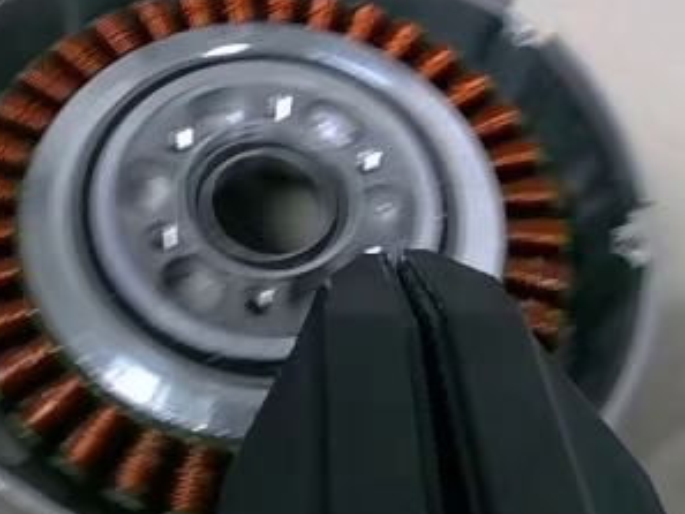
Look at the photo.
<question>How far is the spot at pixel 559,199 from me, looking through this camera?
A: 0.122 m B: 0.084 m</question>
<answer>A</answer>
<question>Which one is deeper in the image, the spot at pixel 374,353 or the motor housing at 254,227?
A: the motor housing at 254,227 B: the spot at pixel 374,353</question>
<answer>A</answer>
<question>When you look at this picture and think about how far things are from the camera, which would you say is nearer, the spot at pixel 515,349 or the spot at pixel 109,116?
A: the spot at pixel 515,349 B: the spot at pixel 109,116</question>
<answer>A</answer>
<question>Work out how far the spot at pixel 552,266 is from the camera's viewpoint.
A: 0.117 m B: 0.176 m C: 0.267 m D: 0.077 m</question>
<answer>A</answer>
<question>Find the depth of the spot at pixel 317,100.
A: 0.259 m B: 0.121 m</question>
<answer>B</answer>
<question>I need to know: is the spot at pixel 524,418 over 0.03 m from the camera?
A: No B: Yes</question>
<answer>B</answer>
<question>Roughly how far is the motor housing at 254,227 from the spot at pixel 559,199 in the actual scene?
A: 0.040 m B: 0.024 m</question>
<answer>A</answer>
